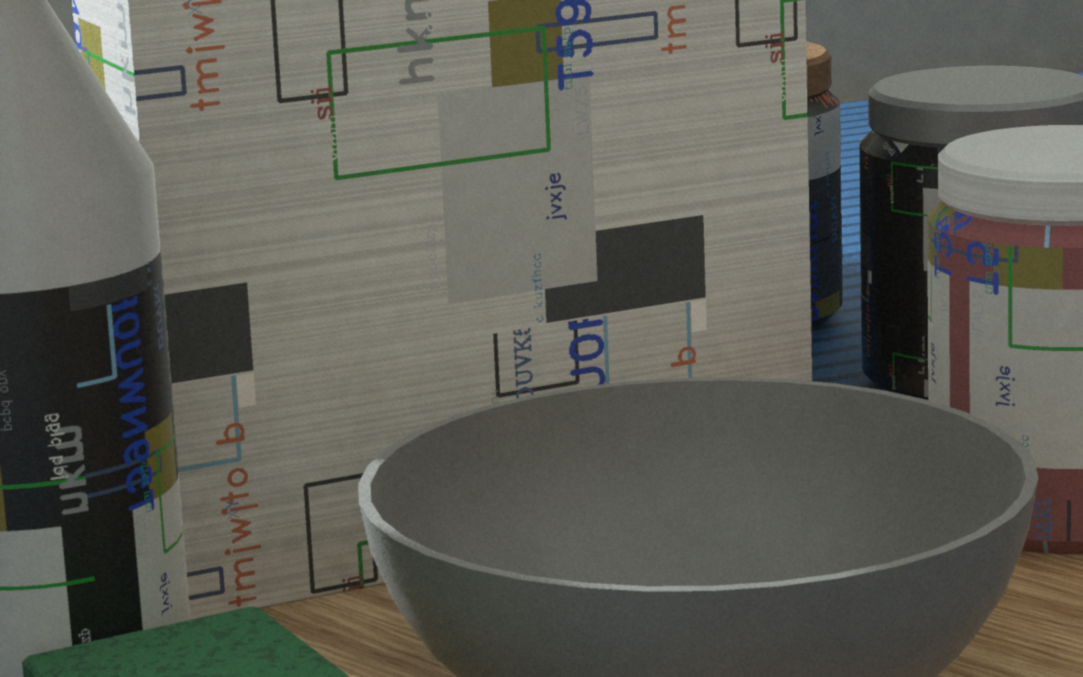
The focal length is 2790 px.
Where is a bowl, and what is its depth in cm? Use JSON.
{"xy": [700, 523], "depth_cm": 76.6}
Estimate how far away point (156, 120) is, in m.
0.744
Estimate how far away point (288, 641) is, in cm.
66.4
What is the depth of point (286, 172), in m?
0.763
